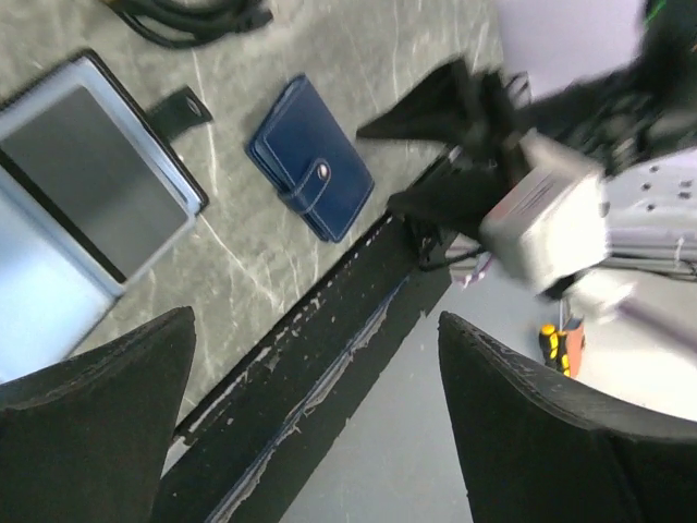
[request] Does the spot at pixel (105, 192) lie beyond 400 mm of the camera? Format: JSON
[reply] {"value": false}
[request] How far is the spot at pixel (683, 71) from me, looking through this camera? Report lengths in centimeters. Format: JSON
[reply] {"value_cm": 20.1}
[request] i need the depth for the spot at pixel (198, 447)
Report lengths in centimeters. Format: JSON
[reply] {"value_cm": 29.7}
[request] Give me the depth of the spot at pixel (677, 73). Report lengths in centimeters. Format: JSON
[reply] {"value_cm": 20.3}
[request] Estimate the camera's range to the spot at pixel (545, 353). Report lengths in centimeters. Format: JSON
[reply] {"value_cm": 80.7}
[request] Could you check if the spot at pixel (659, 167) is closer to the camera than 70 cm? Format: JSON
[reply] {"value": true}
